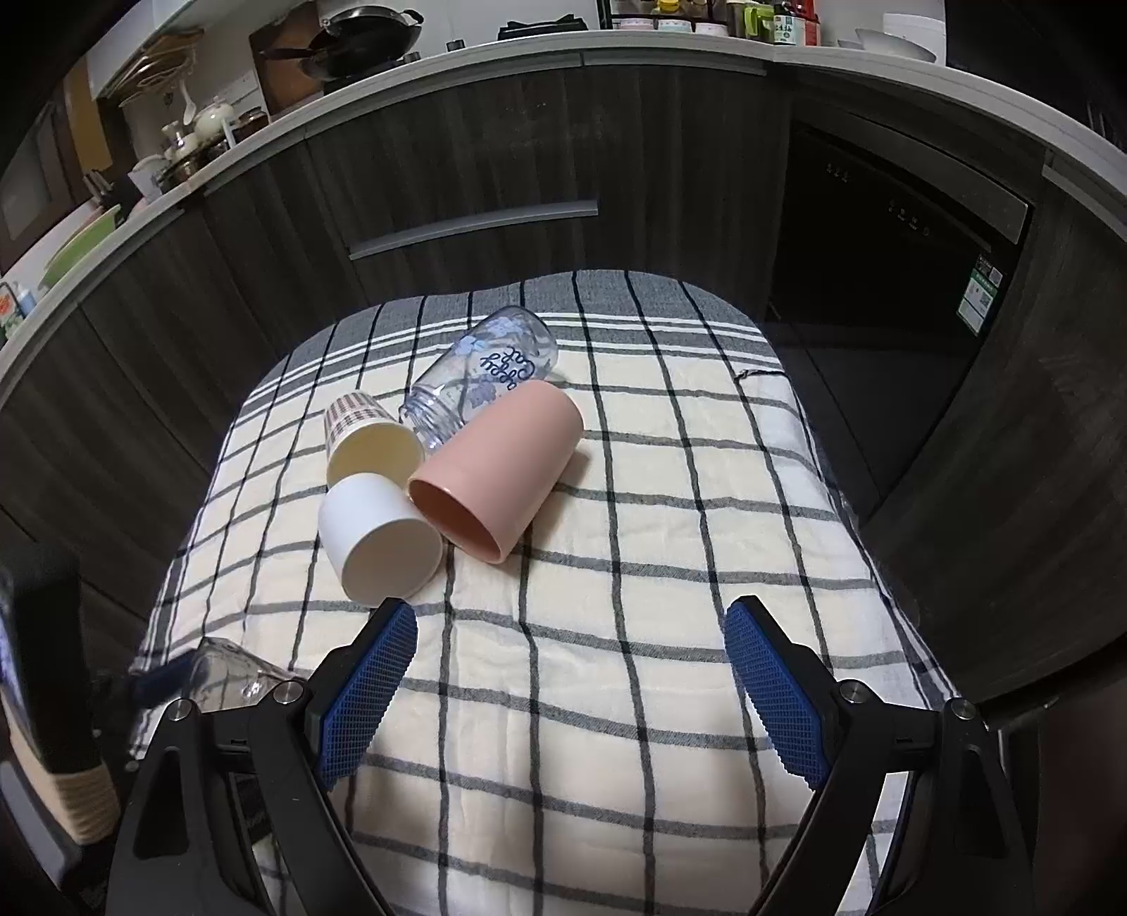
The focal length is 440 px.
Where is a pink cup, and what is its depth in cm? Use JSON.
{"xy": [487, 481], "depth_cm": 22.6}
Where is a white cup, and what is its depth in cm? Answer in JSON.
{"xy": [381, 545], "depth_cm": 22.0}
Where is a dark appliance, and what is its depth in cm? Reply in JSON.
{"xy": [898, 243], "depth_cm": 38.4}
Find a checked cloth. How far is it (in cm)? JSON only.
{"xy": [569, 749], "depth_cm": 19.7}
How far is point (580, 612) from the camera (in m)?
0.243
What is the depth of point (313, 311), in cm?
94.7
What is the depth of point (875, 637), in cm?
20.1
